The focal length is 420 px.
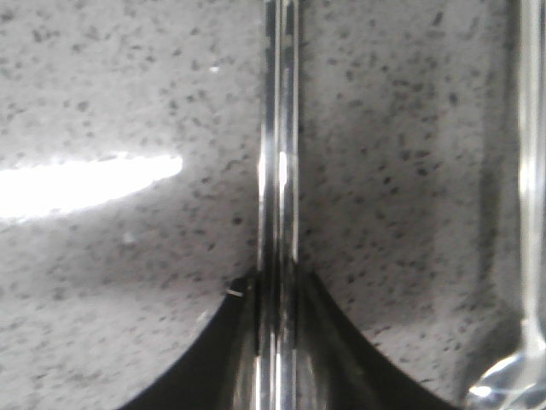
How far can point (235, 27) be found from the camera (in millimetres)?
102

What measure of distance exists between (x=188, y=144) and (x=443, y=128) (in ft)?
0.226

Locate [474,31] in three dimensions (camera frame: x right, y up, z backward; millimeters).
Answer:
(52, 42, -108)

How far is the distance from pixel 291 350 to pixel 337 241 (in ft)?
0.121

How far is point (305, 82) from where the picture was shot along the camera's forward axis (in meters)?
0.108

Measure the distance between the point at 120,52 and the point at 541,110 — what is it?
111mm

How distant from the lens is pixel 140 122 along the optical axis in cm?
10.7

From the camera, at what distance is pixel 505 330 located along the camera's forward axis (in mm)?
136

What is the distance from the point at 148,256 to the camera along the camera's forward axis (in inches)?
4.65

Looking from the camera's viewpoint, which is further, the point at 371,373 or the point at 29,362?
the point at 29,362

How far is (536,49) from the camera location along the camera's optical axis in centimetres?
11.0

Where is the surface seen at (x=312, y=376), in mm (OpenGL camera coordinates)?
(9, -37, -88)

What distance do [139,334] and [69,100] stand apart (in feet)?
0.225

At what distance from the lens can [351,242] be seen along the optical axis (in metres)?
0.122

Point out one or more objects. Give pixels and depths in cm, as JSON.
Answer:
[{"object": "chopsticks", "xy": [279, 172], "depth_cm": 11.4}]

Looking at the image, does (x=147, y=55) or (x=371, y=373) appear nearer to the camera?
(x=371, y=373)

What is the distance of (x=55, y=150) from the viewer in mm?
107
